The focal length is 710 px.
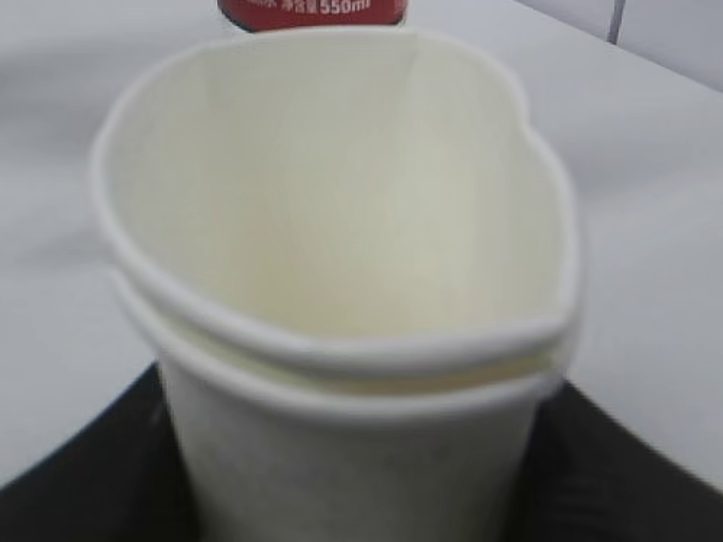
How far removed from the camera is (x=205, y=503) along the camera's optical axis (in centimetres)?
9.5

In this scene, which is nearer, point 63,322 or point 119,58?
point 63,322

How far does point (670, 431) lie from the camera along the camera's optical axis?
0.722 feet

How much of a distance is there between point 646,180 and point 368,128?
0.251 metres

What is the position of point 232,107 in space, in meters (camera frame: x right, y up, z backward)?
(-0.020, 0.025, -0.109)

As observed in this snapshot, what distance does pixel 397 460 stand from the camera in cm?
7.4

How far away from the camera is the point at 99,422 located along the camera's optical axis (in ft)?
0.289

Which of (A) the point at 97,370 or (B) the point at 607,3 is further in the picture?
(B) the point at 607,3

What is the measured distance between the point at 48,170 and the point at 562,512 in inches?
13.19

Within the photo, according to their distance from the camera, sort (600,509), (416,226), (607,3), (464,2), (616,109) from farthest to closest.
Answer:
1. (464,2)
2. (607,3)
3. (616,109)
4. (416,226)
5. (600,509)

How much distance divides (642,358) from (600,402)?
0.086ft

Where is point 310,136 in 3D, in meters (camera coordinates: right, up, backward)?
(-0.008, 0.022, -0.117)

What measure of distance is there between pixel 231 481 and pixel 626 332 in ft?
0.655

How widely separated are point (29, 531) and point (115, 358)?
0.616 ft

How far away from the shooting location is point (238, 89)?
108mm

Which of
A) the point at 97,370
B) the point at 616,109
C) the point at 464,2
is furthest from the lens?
the point at 464,2

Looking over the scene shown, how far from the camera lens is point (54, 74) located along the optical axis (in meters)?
0.446

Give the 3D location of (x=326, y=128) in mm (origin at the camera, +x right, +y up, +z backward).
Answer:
(-6, 24, -117)

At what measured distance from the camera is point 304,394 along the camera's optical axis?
0.070 meters

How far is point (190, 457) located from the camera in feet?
0.306

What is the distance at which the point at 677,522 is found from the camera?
0.222ft

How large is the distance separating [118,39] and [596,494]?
498 mm
